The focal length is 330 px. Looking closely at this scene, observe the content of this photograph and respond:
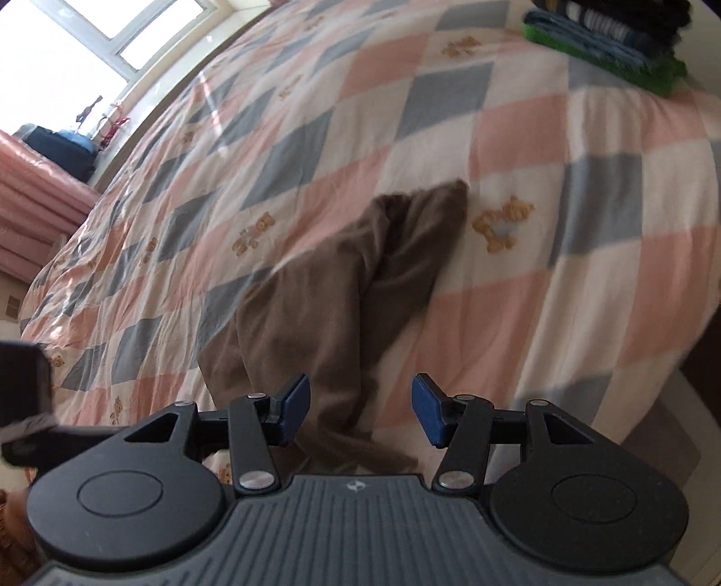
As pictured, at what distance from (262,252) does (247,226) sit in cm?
7.2

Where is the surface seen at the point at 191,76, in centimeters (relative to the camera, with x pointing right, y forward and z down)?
(-90.9, 137.1, -125.9)

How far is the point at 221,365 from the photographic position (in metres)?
0.441

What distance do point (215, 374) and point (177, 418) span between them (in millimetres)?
400

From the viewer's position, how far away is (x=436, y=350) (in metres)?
0.330

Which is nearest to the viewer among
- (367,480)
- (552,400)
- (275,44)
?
(367,480)

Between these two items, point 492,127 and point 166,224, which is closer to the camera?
point 492,127

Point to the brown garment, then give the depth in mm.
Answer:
(352, 288), 367 mm

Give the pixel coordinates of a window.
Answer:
[121, 40]

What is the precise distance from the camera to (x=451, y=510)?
0.049 metres

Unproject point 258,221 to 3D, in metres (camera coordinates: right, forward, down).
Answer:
(-0.156, 0.510, -0.135)

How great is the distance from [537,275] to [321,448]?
284 millimetres

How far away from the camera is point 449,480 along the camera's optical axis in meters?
0.057

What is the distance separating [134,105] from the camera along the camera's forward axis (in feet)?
5.465

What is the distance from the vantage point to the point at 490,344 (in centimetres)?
31.0

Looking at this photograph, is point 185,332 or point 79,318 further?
point 79,318

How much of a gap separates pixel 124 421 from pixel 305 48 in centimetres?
95.7

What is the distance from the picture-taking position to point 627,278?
10.18 inches

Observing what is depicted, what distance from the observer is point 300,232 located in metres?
0.468
